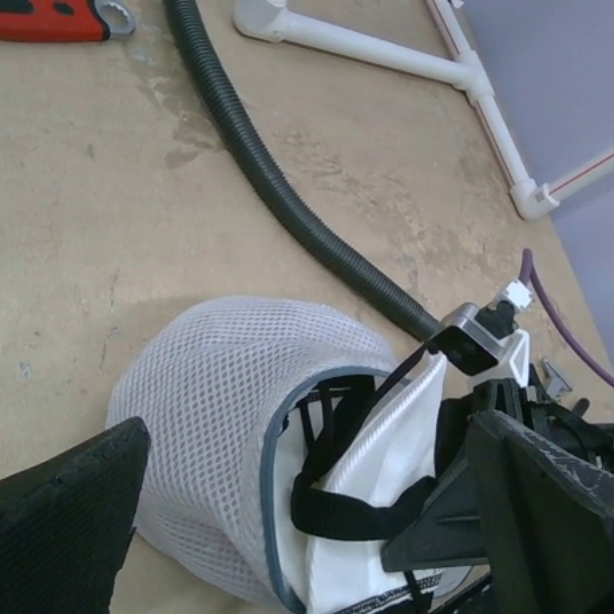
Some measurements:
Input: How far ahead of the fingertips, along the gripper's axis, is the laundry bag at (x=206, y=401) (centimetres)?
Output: 7.4 cm
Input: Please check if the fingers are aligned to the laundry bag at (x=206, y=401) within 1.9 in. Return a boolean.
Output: false
